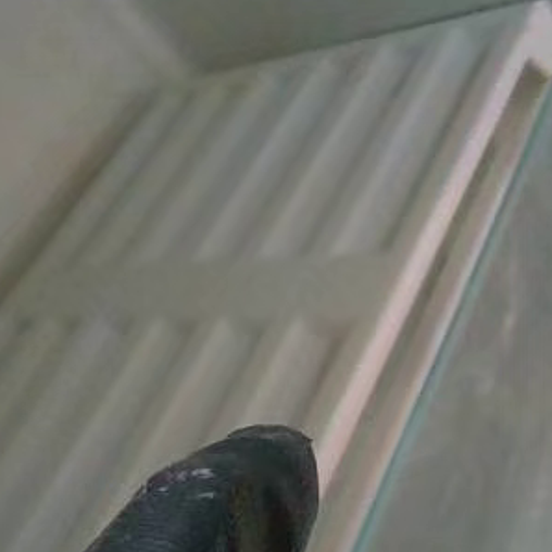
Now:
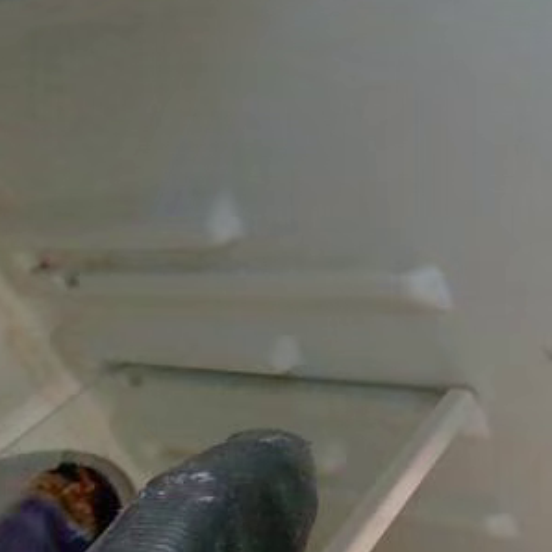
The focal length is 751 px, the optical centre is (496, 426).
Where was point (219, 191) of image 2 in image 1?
out of view
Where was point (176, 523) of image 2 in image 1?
on the gripper
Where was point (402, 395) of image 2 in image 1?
out of view
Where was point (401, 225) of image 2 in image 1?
out of view
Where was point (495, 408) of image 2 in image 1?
out of view
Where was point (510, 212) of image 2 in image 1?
out of view
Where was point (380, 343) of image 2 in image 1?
out of view
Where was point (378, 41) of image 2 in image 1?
out of view
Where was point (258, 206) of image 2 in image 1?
out of view
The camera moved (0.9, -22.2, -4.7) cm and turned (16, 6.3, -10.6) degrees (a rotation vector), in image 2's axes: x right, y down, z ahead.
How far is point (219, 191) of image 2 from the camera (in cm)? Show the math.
In image 1: out of view, so can't triangulate
Depth by eye ≈ 26.4 cm
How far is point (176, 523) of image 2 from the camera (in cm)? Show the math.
In image 1: it moves with the camera, so can't triangulate
Depth by eye ≈ 6.8 cm
